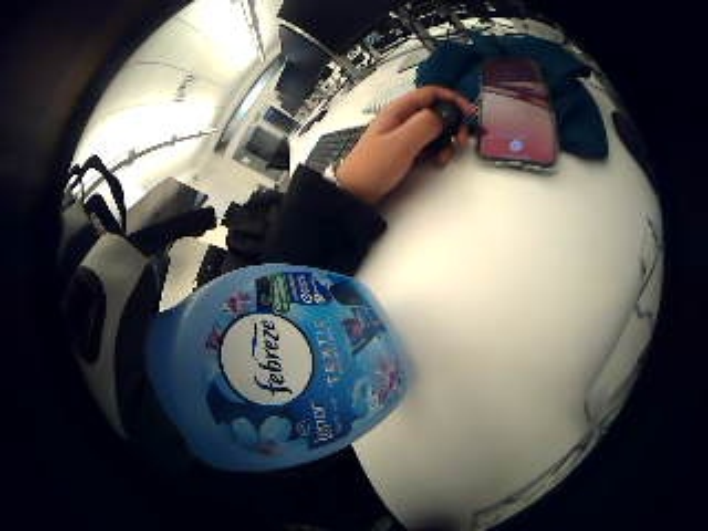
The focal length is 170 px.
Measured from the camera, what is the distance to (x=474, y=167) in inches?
5.65

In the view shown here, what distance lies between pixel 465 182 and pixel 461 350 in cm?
16.1

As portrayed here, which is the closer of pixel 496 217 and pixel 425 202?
pixel 496 217

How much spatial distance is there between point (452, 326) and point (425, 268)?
0.058 metres

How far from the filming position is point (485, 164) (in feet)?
0.443

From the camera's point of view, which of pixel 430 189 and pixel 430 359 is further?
pixel 430 189

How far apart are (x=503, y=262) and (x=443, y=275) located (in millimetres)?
53

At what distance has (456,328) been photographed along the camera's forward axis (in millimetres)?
117

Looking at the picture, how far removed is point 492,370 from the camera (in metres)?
0.086

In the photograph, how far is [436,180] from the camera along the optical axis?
0.565ft

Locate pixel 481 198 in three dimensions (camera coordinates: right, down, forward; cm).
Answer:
(11.7, -5.6, 13.3)

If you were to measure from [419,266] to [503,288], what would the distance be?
0.078 meters

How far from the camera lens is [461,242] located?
137 mm

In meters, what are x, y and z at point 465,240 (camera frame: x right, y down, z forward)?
(0.096, -0.014, 0.134)

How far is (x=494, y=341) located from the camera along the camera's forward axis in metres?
0.094

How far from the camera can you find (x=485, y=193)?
0.428ft

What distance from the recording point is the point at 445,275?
0.138 meters

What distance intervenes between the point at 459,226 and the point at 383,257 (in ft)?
0.283

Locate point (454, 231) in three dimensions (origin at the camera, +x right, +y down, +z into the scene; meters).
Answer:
(0.090, -0.023, 0.143)

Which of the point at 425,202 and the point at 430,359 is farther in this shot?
the point at 425,202
